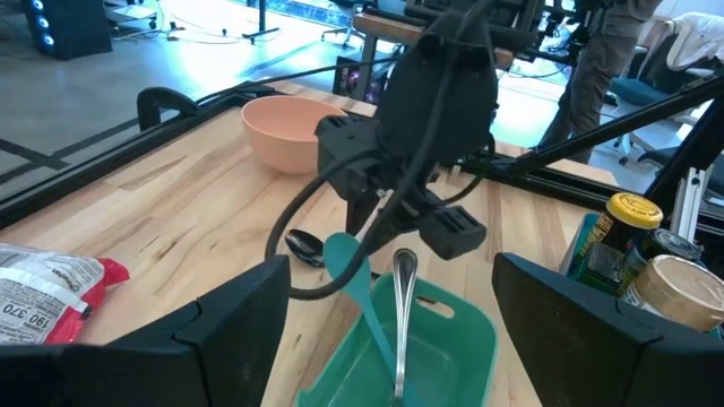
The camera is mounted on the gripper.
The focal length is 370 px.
Next target the teal bin at pixel <454, 340>: what gripper-frame move gets the fingertips there?
You'd move 6.4 centimetres to the right, 15.3 centimetres down and 15.2 centimetres forward.
Which way is the teal spoon at pixel <341, 244> from the gripper, left or right?
Looks like left.
Is the metal utensil at pixel <405, 259> left or right of the robot hand?
Right.
What's the depth of the teal spoon at pixel <341, 244> in this frame?
The camera is 30.7 centimetres from the teal spoon at pixel <341, 244>.
Advance the TCP 40 centimetres along its approach direction: would it remain short of the metal utensil at pixel <405, 259>?
No
